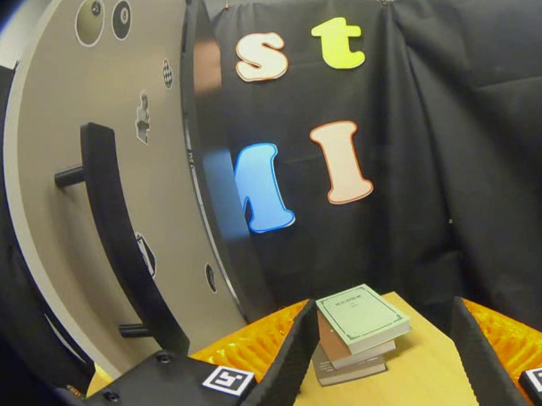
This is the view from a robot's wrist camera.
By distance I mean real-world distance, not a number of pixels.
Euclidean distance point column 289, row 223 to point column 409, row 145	52.7 cm
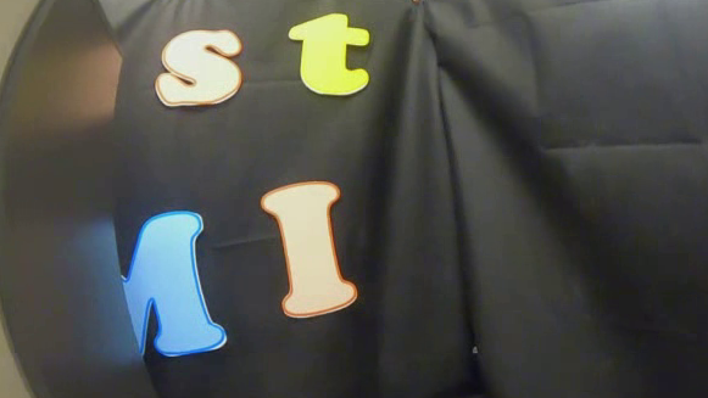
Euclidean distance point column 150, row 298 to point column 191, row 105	44.9 cm
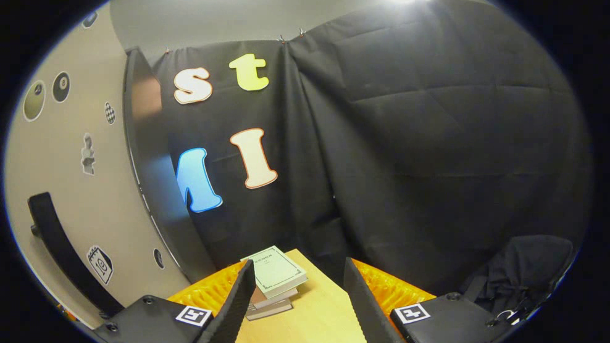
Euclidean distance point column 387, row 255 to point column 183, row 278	86.2 cm
